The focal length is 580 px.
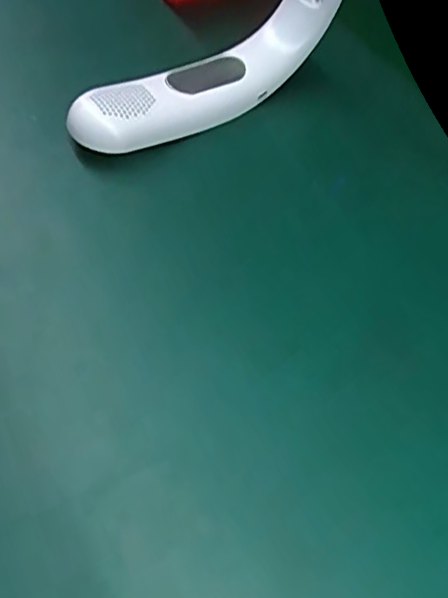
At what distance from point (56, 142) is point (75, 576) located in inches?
12.01

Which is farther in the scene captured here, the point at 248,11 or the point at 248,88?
the point at 248,11

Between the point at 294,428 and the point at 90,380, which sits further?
the point at 294,428

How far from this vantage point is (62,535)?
1.365 feet

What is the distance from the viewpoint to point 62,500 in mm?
421

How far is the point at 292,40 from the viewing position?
400 millimetres

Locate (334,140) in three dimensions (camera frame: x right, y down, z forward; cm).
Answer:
(7.6, -11.0, 39.8)

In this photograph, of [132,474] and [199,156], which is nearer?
[199,156]

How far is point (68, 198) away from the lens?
1.149 feet

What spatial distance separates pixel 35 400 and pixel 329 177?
10.22 inches

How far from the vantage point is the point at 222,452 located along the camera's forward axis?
1.477ft

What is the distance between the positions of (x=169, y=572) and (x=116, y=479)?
84 millimetres

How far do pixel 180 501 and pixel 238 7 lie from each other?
0.40m

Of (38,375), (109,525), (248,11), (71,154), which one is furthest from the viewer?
(248,11)

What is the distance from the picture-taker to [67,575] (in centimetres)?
41.6

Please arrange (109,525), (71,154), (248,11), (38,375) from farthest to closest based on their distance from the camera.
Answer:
(248,11) → (109,525) → (38,375) → (71,154)

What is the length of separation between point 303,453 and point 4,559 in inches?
9.19

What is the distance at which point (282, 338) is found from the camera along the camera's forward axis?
44.7 centimetres

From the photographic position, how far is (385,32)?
381 mm

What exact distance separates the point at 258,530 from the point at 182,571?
0.07m

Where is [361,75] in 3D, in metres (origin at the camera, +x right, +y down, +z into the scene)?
(0.092, -0.149, 0.385)

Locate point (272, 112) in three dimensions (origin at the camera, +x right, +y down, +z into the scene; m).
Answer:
(0.032, -0.126, 0.388)

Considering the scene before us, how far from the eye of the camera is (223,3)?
465mm
